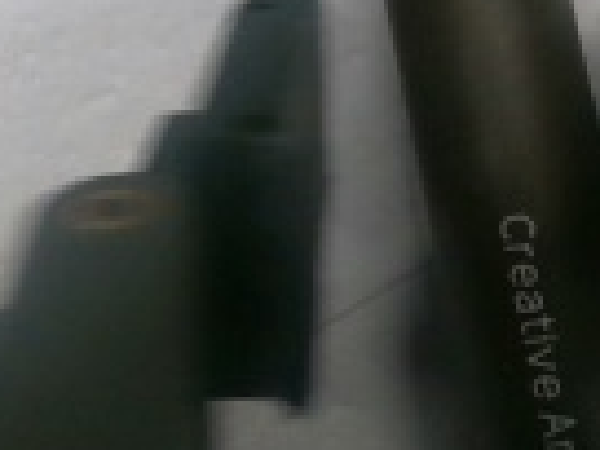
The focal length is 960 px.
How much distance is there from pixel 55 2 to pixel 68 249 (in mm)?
51

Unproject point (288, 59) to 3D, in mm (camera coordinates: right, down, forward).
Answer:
(-1, -14, 82)

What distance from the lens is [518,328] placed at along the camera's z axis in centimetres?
8.6

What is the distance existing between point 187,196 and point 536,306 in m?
0.034

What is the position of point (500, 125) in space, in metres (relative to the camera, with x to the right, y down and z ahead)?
(0.018, -0.009, 0.085)

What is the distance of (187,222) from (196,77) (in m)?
0.042

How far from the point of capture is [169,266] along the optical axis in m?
0.064

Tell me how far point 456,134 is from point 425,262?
0.081ft

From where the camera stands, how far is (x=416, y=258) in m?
0.108

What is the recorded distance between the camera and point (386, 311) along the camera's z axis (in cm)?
10.8

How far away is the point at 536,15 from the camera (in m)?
0.085

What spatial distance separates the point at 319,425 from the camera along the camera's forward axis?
11.0cm

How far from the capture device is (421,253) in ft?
0.353

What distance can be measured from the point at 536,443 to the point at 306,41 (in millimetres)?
42

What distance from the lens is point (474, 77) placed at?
0.279 ft

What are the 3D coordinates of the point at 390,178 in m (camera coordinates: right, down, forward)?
(0.011, -0.005, 0.107)

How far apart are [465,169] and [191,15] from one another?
3.9cm

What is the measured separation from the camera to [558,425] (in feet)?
0.280
